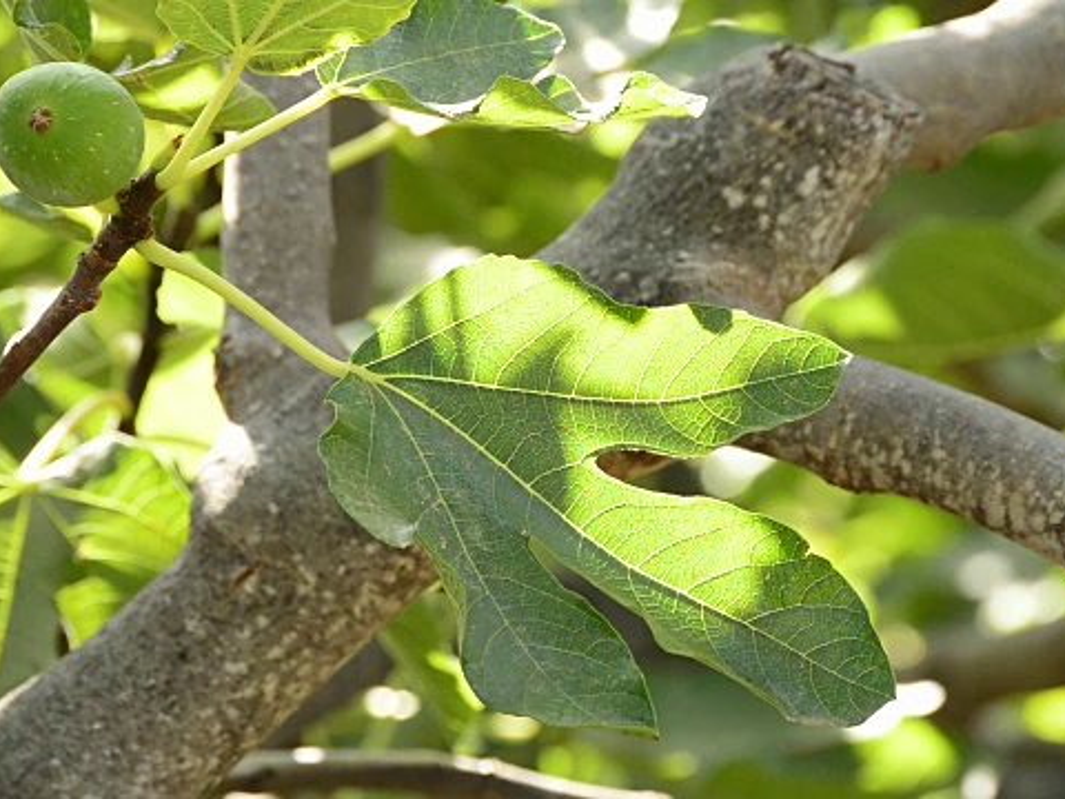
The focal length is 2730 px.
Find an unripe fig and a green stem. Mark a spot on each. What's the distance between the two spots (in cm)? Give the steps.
Unripe fig: at (67, 134), depth ≈ 64.7 cm
Green stem: at (242, 305), depth ≈ 70.1 cm
Difference in the image plane ≈ 5.1 cm
Depth difference = 70.1 − 64.7 = 5.4 cm
Distance = √(difference in the image plane² + depth difference²) = √(5.1² + 5.4²) = 7.4 cm
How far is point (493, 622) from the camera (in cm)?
69.2
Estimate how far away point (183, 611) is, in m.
0.785
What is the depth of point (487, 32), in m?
0.720
